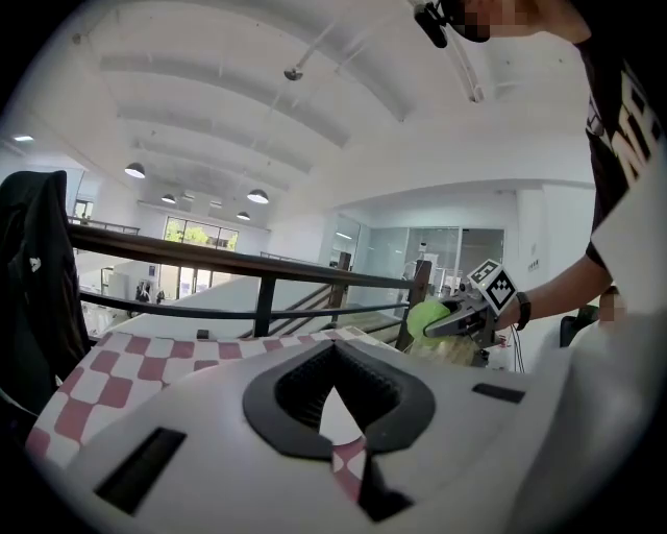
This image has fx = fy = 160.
the spot at pixel (x=277, y=170) depth from viewpoint:
12.8 feet.
farther from viewpoint the spot at pixel (x=325, y=290) vs the spot at pixel (x=256, y=181):
The spot at pixel (x=256, y=181).
the spot at pixel (x=400, y=258) z distance from camera:
12.3 feet.
